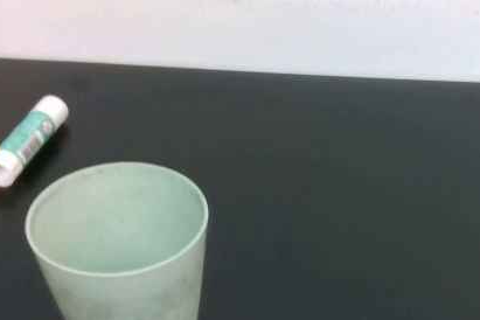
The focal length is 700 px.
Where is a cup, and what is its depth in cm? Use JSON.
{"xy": [116, 231], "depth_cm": 37.7}
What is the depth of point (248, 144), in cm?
53.2
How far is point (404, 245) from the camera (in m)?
0.46
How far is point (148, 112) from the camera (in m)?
0.55
